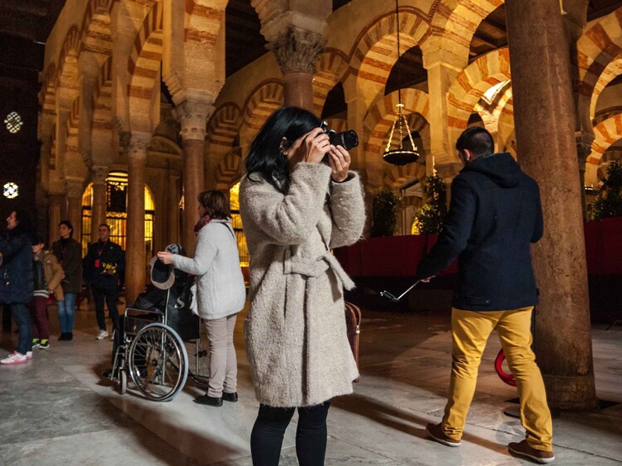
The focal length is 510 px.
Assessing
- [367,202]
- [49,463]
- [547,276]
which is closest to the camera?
[49,463]

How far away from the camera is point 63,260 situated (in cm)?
635

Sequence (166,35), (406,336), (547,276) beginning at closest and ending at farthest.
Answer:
(547,276) → (406,336) → (166,35)

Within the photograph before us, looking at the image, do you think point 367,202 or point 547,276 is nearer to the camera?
point 547,276

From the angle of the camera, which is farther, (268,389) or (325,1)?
(325,1)

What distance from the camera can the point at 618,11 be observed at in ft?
28.8

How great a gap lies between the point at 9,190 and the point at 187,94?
38.9ft

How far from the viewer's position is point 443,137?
953cm

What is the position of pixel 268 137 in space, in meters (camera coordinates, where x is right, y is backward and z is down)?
(-0.12, -1.46, -0.28)

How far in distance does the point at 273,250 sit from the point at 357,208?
274 mm

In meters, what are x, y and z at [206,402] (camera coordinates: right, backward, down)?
(-0.64, -3.12, 1.04)

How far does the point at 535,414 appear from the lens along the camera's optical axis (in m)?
2.11

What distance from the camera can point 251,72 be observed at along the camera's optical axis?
14.5 metres

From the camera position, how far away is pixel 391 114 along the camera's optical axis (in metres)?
11.8

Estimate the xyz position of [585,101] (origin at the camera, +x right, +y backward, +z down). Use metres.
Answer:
(5.05, -9.20, -2.43)

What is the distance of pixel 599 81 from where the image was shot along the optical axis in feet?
38.3

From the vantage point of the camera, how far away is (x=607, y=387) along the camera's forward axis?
3.31 metres

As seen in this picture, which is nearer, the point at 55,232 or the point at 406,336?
the point at 406,336

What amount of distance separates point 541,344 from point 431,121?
24.8ft

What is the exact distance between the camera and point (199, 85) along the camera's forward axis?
786 cm

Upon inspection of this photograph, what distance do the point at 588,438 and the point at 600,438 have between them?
0.17 ft

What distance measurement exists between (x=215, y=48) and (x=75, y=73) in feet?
24.2

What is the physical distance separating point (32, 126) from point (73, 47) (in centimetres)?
618
